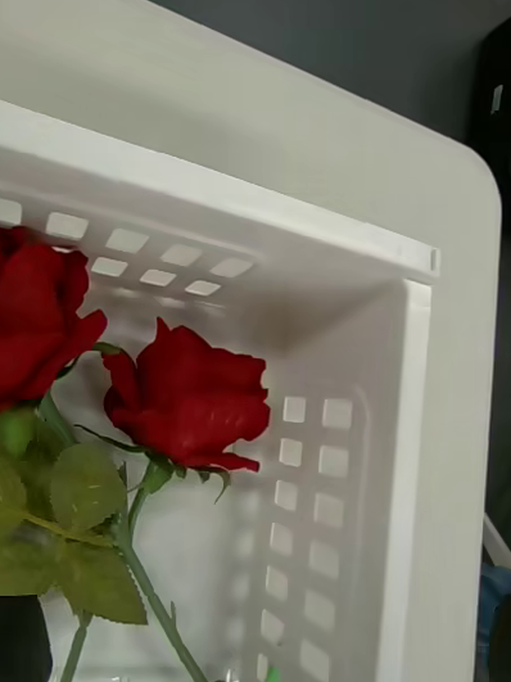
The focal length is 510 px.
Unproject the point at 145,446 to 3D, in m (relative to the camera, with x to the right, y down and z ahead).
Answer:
(-0.050, 0.048, 0.229)

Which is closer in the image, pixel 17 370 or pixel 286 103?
pixel 17 370

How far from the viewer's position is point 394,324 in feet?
0.777

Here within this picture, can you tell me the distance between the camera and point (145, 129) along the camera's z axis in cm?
30.1

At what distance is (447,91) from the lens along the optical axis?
1.548 metres

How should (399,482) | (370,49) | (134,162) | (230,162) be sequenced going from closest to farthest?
1. (134,162)
2. (399,482)
3. (230,162)
4. (370,49)

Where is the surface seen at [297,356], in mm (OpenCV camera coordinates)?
(25, 9, 305)

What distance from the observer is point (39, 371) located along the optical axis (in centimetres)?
19.2

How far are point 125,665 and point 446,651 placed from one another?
0.252m

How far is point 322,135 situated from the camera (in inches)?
14.12

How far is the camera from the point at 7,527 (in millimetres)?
217

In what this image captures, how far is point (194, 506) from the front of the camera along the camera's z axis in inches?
11.39

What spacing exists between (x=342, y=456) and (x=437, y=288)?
0.661 feet

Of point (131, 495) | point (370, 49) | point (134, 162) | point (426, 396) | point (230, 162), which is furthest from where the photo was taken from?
point (370, 49)

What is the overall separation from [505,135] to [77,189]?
1.526m

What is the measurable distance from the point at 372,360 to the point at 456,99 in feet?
5.297

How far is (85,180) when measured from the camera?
175mm

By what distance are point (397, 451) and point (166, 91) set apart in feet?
0.808

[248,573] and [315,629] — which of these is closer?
[315,629]

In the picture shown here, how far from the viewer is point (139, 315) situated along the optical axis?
28.0 cm

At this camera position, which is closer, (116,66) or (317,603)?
(317,603)

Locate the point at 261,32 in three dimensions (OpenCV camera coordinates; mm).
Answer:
(14, -767, 1274)

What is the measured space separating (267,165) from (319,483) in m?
0.206
